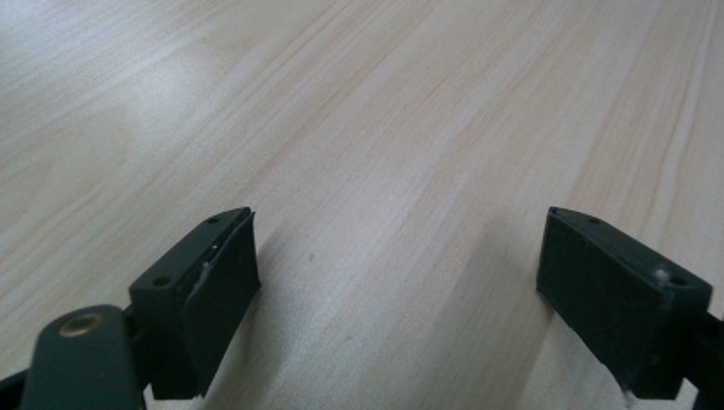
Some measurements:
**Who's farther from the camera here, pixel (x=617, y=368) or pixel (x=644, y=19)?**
Pixel (x=644, y=19).

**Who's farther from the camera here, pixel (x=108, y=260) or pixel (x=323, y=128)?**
Pixel (x=323, y=128).

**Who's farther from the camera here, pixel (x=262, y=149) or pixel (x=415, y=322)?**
Pixel (x=262, y=149).

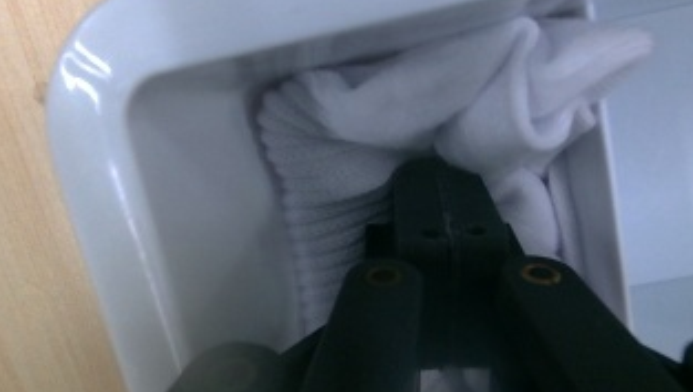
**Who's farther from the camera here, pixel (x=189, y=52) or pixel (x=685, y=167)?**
Pixel (x=685, y=167).

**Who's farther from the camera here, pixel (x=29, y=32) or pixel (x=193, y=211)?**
Pixel (x=29, y=32).

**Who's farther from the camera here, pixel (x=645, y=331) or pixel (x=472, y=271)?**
Pixel (x=645, y=331).

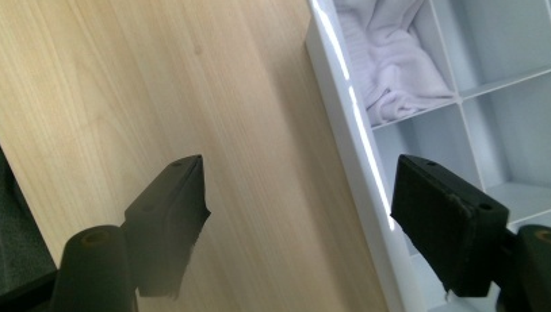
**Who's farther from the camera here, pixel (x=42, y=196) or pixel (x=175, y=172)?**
Pixel (x=42, y=196).

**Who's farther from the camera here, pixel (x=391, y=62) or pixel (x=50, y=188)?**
Pixel (x=50, y=188).

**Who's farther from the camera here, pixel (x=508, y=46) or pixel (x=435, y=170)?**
Pixel (x=508, y=46).

